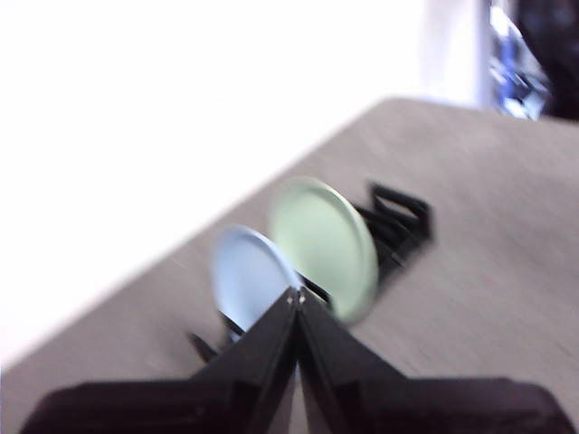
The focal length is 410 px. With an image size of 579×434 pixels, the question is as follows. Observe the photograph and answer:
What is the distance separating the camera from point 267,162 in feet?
3.155

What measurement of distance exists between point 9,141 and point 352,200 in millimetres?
588

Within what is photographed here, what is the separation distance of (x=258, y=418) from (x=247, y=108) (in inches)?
33.74

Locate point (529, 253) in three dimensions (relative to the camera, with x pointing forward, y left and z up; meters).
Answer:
(0.621, -0.351, -0.054)

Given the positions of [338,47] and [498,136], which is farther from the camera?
[338,47]

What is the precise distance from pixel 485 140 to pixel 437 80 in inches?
20.54

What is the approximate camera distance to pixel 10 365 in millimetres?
706

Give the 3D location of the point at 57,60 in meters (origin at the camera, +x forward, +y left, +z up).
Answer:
(0.633, 0.367, 0.242)

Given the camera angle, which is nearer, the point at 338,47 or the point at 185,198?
the point at 185,198

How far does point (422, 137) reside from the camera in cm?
93.3

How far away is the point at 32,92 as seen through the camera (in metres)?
0.624

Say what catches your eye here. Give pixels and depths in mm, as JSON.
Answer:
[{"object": "blue plate", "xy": [246, 277], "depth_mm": 578}]

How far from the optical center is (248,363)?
0.277ft

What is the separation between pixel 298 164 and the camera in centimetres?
97.7

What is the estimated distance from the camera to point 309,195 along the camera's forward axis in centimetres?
60.1

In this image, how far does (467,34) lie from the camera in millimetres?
1348

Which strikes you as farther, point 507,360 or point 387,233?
point 387,233

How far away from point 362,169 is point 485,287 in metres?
0.388
